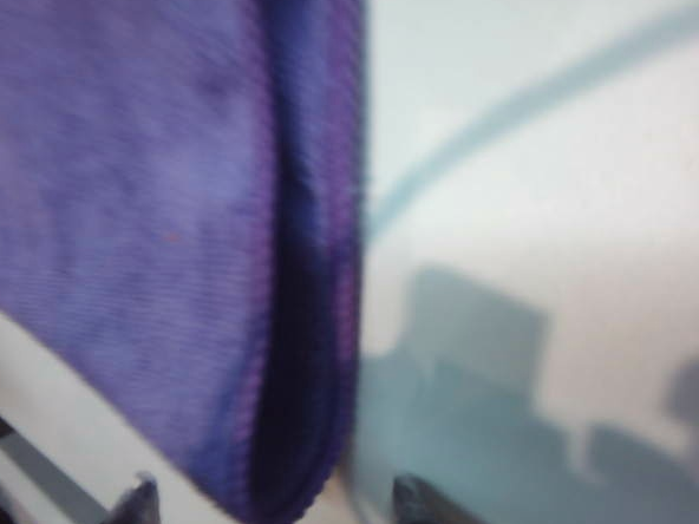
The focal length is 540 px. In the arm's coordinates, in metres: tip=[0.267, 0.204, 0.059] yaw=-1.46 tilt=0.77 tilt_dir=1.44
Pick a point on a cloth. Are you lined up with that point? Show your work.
Cloth: at (151, 151)
Where the gripper would land if lowered straight down: (348, 433)
Gap right in the image ≈ -0.056 m
Gap up in the image ≈ 0.050 m
Image right, in the arm's axes = (cos(yaw), sin(yaw)) = (cos(-1.46), sin(-1.46)) = (0.111, -0.994)
Image up, in the arm's axes = (-sin(yaw), cos(yaw)) = (0.994, 0.111)
Move = gap right × image right + gap up × image up = -0.056 × (0.111, -0.994) + 0.050 × (0.994, 0.111) = (0.043, 0.061) m
New position = tip + move = (0.267, 0.204) + (0.043, 0.061) = (0.310, 0.265) m
Distance to move = √(0.043² + 0.061²) = 0.075 m
Lined up (within 0.02 m)? 0.075 ≥ 0.02, so no
